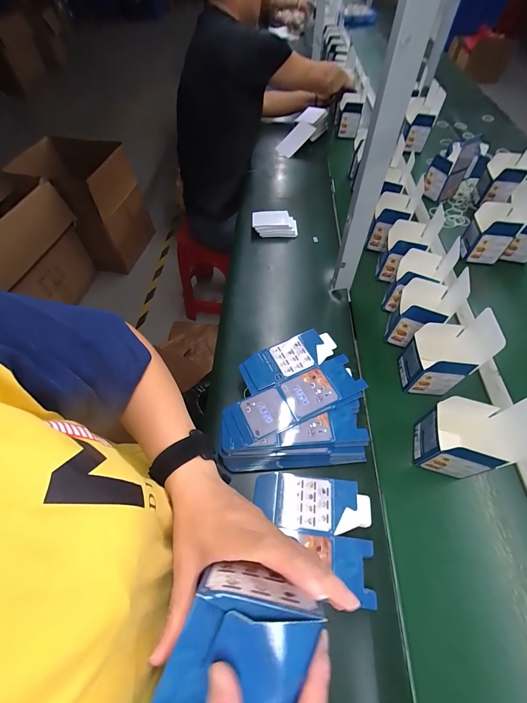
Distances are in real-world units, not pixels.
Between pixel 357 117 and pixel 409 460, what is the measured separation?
3.769 feet

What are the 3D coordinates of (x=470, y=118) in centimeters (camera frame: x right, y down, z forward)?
(86.4, -97.1, 124.5)

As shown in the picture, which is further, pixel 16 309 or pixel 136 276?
pixel 136 276

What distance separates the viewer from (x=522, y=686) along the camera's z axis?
0.387 m

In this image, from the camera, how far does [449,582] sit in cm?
46.5

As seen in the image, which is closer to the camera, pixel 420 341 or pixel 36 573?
pixel 36 573

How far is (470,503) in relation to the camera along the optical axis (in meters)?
0.496

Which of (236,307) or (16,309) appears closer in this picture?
(16,309)

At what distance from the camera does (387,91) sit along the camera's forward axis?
414mm

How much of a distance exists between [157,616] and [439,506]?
483mm

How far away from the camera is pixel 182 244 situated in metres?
1.287

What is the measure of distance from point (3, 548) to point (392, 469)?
0.568 m

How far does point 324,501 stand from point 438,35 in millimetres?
1716

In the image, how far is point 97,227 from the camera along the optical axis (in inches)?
60.70

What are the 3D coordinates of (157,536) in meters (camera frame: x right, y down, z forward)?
(-0.076, 0.133, 0.214)

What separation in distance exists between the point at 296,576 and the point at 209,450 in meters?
0.143

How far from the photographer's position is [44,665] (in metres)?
0.134

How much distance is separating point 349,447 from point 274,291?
0.428 meters

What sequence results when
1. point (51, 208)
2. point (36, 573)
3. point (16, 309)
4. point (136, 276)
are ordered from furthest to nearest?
point (136, 276), point (51, 208), point (16, 309), point (36, 573)

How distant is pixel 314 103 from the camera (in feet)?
3.581

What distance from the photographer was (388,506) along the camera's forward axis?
0.541 metres

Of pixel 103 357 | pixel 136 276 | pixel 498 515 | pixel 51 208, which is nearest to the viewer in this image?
pixel 103 357

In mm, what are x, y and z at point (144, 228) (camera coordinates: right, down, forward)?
(-631, -655, 1584)
